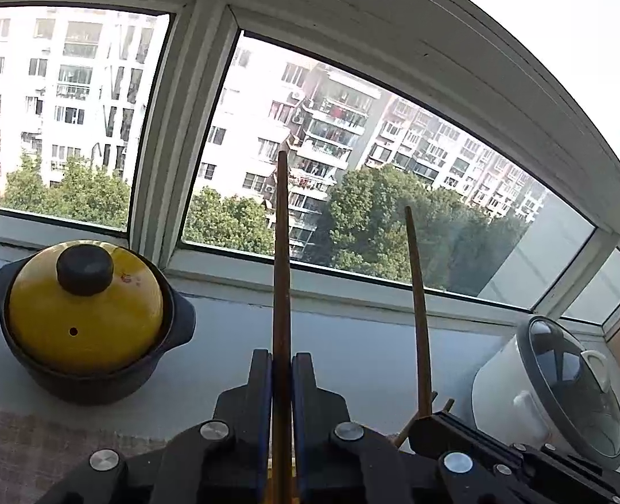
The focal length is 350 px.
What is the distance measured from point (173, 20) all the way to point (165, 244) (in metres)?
0.263

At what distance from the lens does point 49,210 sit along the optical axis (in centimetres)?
37.5

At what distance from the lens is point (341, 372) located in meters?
0.429

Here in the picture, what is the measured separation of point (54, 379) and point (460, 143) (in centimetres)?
53.1

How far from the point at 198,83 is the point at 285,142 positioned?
0.428ft

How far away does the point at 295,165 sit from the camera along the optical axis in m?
0.424

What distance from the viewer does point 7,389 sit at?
0.220m

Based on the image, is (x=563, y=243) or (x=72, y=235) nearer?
(x=72, y=235)

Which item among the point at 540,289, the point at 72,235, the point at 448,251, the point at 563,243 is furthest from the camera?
the point at 540,289

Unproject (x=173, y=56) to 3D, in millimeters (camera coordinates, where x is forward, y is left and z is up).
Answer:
(278, 123, 186)

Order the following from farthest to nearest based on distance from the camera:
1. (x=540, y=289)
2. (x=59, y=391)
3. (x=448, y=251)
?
(x=540, y=289) > (x=448, y=251) > (x=59, y=391)

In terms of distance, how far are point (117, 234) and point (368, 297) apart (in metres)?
0.378

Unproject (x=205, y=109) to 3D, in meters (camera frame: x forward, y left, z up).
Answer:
(0.328, 0.103, 0.146)

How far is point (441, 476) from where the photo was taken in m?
0.061

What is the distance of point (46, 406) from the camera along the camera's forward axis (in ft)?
0.761

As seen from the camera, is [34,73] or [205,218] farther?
[205,218]

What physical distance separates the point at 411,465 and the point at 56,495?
7.9 cm

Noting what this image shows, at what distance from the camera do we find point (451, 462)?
64 millimetres

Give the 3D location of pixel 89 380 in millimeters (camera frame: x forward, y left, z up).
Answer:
(211, 161, -94)

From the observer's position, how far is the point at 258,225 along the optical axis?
0.467 m

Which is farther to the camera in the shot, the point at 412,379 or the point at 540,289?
the point at 540,289

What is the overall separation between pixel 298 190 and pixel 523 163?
34.4cm

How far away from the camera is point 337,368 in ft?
1.415
